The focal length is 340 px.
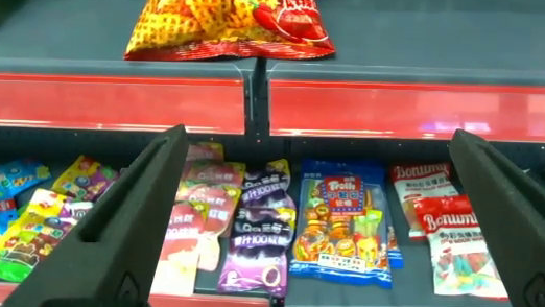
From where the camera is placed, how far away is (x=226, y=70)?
0.24 metres

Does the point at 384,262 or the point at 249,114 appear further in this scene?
the point at 384,262

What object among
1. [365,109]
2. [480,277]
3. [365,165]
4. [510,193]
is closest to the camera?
[510,193]

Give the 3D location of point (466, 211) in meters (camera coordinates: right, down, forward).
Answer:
(0.321, 0.096, 0.549)

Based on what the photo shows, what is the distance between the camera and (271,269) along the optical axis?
51.6 centimetres

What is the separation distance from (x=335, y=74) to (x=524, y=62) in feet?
0.45

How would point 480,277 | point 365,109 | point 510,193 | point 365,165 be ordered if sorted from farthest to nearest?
point 365,165 > point 480,277 > point 365,109 > point 510,193

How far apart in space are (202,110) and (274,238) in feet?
1.16

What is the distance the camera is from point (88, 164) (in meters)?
0.67

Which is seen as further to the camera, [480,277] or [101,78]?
[480,277]

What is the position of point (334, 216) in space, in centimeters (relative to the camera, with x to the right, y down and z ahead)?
(10.2, 10.3, 55.3)

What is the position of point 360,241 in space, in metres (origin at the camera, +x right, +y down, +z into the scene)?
(0.137, 0.137, 0.525)

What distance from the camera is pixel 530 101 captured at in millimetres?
216

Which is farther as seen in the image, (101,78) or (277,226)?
(277,226)

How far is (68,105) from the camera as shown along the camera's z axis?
254 millimetres

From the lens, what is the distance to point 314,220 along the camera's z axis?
1.807ft

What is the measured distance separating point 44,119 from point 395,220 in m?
0.51

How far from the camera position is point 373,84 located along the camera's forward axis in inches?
8.75

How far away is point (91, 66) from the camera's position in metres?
0.24

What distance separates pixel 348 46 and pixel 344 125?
0.07m

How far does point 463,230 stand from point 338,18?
0.42 m

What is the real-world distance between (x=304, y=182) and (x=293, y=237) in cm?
9.8

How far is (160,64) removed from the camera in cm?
24.0
